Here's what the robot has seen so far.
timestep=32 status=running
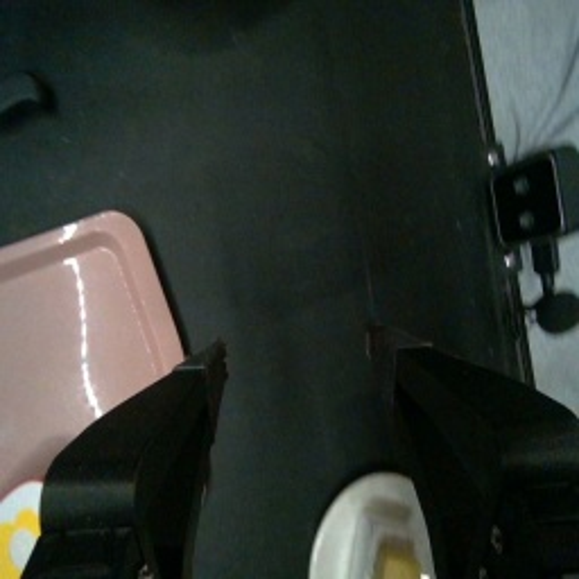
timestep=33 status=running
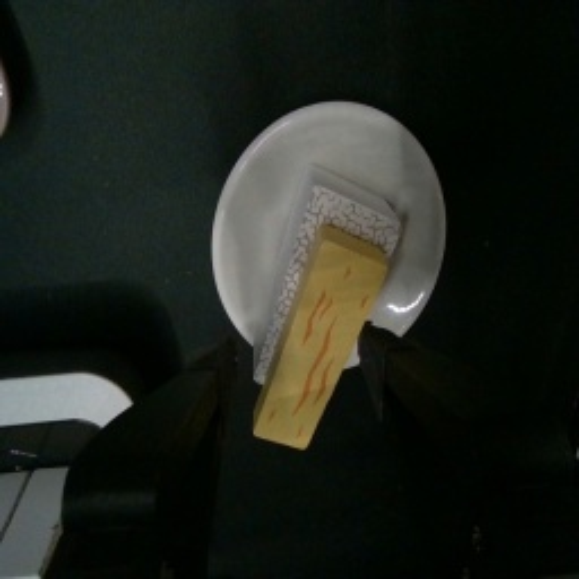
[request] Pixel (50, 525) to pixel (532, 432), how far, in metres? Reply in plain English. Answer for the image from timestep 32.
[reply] ~0.098 meters
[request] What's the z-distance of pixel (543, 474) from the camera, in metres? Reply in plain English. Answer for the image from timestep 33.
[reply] About 0.072 meters from the camera.
